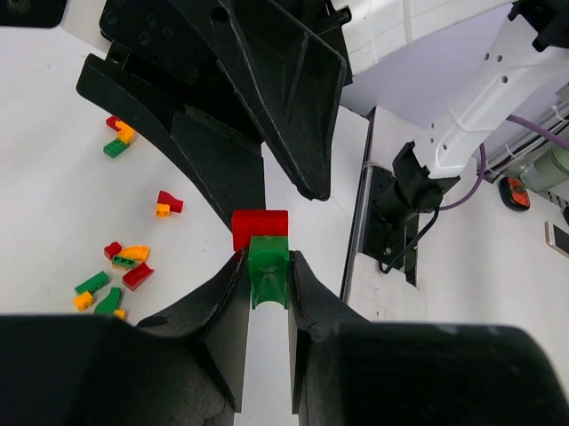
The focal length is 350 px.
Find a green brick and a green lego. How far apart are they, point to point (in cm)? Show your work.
Green brick: pixel (113, 148), depth ≈ 46.2 cm
Green lego: pixel (268, 262), depth ≈ 12.9 cm
Offset across the image ≈ 24.6 cm
Depth offset = 46.2 - 12.9 = 33.3 cm
Distance = √(offset across the image² + depth offset²) = √(24.6² + 33.3²) = 41.4 cm
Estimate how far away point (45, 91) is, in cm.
47.7
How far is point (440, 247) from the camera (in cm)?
62.5
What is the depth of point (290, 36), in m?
0.156
